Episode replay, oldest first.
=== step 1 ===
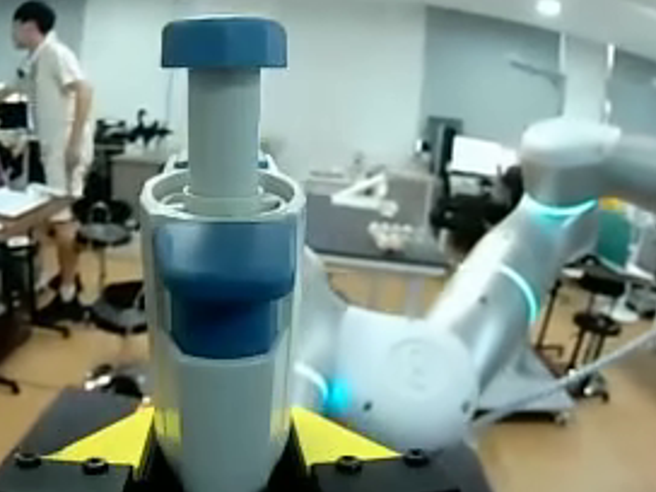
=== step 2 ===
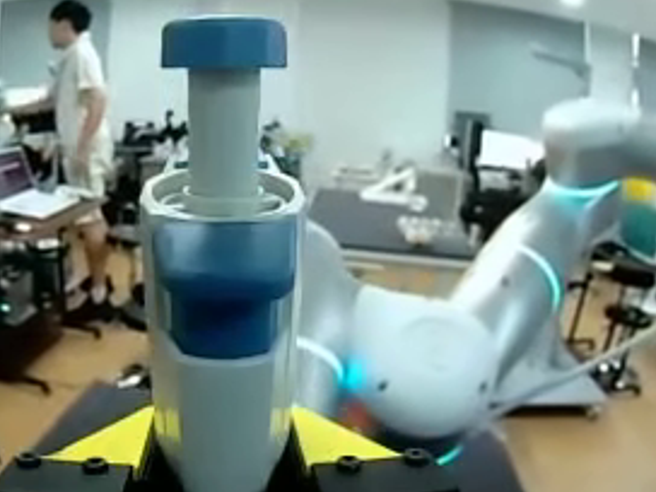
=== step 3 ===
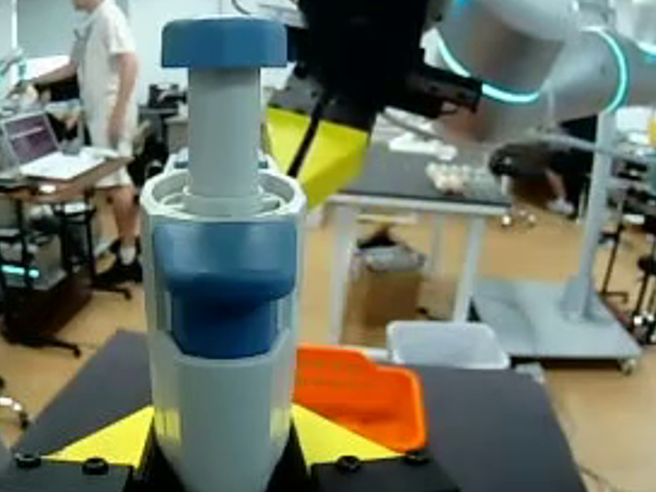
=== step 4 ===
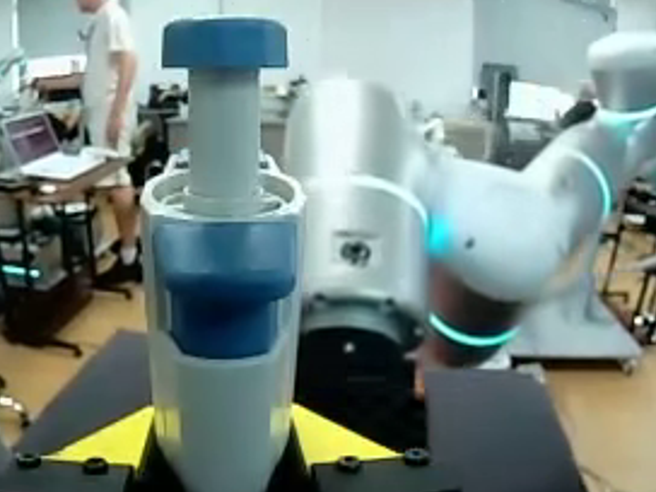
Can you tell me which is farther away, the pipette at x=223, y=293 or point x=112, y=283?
Point x=112, y=283.
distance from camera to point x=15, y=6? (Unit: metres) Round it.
Roughly 4.9 m.
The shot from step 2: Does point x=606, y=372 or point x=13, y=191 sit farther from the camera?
Point x=606, y=372.
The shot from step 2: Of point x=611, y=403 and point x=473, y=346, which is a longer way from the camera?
Point x=611, y=403.
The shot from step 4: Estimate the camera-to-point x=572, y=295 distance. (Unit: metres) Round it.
Roughly 2.4 m.
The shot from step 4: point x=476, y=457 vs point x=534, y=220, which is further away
Point x=476, y=457.
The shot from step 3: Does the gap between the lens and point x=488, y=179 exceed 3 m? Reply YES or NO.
NO.
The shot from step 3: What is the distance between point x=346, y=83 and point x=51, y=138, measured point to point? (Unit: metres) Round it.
Roughly 2.4 m.
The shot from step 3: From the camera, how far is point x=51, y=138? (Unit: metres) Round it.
Roughly 2.2 m.
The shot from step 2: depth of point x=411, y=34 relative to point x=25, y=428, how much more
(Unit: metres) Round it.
Roughly 3.4 m.
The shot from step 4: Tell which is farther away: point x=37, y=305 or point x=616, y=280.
Point x=616, y=280.
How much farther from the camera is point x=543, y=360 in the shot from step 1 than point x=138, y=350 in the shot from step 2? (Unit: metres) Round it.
0.5 m.
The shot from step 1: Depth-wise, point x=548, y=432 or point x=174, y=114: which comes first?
Point x=548, y=432.
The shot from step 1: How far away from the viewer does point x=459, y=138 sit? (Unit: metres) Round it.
Roughly 5.1 m.
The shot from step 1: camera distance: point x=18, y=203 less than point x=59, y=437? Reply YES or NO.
NO.
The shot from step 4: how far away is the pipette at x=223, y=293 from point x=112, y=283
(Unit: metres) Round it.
Roughly 2.8 m.
